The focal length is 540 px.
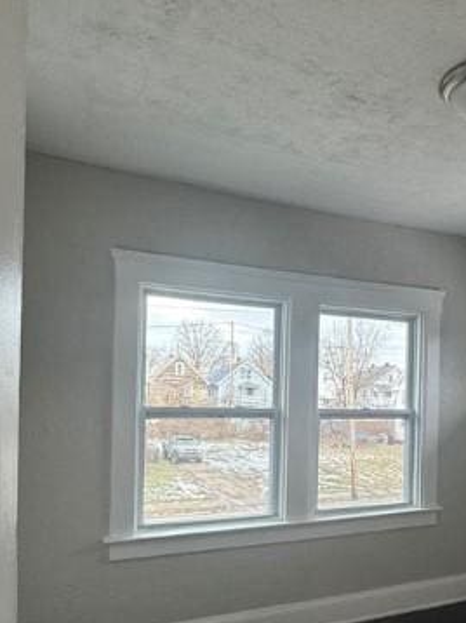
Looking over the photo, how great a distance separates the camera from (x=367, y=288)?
3.42 m

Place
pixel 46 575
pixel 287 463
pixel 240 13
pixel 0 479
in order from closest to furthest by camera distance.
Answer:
pixel 0 479 → pixel 240 13 → pixel 46 575 → pixel 287 463

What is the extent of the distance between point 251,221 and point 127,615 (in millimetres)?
2245

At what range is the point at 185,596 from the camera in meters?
2.79

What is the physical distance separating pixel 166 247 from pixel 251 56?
1260 mm

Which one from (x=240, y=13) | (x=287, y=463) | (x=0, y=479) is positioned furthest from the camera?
(x=287, y=463)

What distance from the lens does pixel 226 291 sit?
3.14m

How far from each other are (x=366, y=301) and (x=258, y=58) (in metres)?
1.77

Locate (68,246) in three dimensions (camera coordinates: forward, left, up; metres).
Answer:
(2.92, 0.77, 0.28)

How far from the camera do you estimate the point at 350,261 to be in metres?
3.44

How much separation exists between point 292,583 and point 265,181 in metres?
2.29

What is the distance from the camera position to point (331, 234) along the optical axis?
11.2 feet

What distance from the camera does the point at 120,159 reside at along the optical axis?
9.59 feet

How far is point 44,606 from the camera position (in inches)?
102

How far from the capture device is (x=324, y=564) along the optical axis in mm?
3063

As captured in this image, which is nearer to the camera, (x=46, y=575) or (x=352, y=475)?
(x=46, y=575)

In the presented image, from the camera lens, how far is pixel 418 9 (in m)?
1.70

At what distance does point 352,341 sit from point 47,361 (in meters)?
1.78

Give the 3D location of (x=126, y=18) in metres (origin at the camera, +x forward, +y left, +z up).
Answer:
(1.89, 0.29, 0.86)

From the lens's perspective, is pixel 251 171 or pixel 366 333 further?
pixel 366 333

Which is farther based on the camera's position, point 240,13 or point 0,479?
point 240,13

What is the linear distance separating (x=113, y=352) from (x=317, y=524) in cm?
154

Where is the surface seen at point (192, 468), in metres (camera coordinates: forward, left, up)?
(3.00, 0.21, -0.90)
